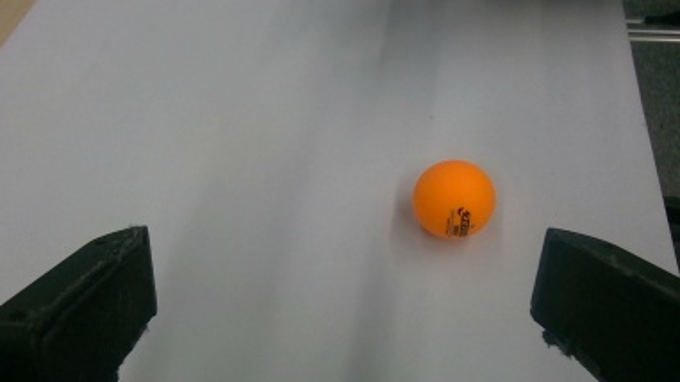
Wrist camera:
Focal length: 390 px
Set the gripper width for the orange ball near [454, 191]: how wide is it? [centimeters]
3.8 cm
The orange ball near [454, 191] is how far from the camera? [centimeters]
18.2 cm
